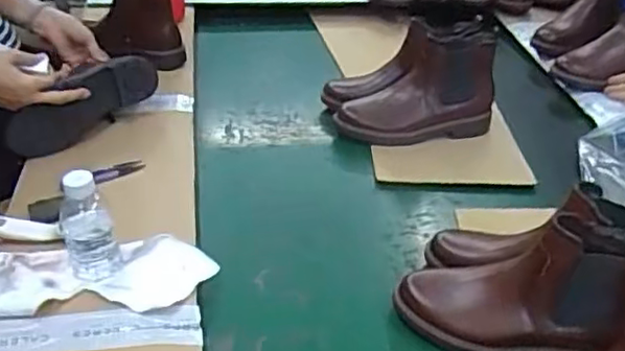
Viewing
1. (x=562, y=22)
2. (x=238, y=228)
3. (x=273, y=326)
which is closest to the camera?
(x=273, y=326)

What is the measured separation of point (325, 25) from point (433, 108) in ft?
1.596

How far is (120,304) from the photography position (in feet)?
2.463

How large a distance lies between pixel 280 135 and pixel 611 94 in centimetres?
60.5

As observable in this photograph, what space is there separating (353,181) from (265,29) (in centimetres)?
56.7

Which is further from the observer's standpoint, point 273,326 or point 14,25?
point 14,25

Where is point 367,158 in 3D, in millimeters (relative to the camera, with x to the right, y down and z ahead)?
(89, -28, 1076)

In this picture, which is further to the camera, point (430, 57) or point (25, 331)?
point (430, 57)

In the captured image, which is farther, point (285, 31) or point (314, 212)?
point (285, 31)

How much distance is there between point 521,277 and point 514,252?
5.8cm

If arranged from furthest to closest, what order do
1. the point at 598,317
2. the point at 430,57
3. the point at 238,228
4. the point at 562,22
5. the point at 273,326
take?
the point at 562,22 > the point at 430,57 > the point at 238,228 > the point at 273,326 > the point at 598,317

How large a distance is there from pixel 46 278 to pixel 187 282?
159 millimetres

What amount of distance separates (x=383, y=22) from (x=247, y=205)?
27.62 inches

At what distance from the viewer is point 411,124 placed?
110.0cm

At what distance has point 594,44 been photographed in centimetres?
126.9

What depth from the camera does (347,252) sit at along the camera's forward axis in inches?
35.08

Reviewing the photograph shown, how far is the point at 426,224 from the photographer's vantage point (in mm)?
939

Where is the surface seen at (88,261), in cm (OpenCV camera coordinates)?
(-26.2, 10.1, 77.7)

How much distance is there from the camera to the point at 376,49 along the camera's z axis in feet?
4.882

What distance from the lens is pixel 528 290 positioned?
2.308 ft

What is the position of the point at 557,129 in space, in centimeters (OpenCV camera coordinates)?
(44.1, -8.4, 119.7)

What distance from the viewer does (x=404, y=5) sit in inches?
58.84

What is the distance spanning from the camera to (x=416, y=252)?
2.907ft
